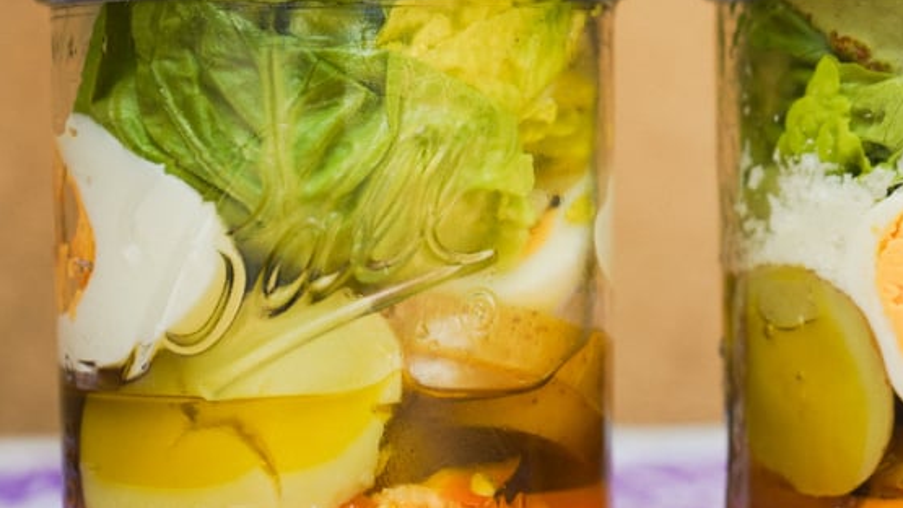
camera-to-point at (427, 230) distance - 45.8 cm
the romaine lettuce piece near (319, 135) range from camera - 45.4 cm
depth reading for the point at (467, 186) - 46.0 cm
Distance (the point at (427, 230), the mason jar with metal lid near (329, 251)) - 1.5 cm
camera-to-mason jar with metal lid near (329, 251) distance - 45.5 cm
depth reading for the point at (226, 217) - 45.4 cm
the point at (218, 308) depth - 45.5 cm
